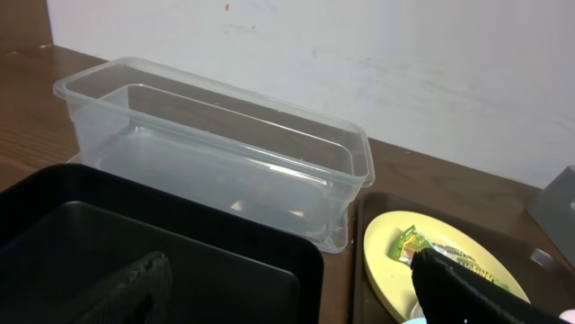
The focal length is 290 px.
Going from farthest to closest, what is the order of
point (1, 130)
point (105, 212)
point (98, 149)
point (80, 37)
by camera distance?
point (80, 37), point (1, 130), point (98, 149), point (105, 212)

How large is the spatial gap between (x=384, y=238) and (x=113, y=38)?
2.016ft

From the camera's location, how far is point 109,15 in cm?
55.2

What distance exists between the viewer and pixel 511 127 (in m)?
0.571

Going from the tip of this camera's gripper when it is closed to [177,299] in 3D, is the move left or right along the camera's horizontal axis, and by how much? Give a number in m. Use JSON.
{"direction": "left", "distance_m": 0.091}

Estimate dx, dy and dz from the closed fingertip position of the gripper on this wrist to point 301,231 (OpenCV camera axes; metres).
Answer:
(0.014, 0.045, 0.237)

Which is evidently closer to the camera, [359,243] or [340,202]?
[340,202]

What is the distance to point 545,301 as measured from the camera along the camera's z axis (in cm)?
34.7

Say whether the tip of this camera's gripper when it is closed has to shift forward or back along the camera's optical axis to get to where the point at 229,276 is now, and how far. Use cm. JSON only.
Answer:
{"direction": "forward", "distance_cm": 17.1}

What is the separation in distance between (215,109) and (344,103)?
0.283 metres

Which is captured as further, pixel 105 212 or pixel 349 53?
pixel 349 53

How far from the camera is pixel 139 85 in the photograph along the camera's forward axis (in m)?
0.390

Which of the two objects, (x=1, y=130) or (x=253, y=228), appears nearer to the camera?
(x=253, y=228)

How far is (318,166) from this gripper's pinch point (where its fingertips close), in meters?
0.181

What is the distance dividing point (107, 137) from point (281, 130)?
20.7 cm

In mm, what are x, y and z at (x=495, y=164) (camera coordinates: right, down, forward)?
(437, 3, 614)

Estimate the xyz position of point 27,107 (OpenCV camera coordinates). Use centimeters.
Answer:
(-36.6, -7.7, 40.2)

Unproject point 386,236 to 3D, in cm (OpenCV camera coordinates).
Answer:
(11.8, 9.0, 35.6)

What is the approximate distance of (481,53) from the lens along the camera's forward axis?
51.2cm

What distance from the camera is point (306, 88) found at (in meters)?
0.579

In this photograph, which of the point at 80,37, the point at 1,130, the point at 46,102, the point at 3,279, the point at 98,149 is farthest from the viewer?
the point at 80,37

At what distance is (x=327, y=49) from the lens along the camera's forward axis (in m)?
0.538

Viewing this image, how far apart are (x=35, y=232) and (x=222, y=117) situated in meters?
0.238

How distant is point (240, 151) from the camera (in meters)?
0.271

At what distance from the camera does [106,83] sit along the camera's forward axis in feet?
1.133

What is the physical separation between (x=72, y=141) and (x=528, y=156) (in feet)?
2.640

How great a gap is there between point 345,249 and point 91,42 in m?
0.628
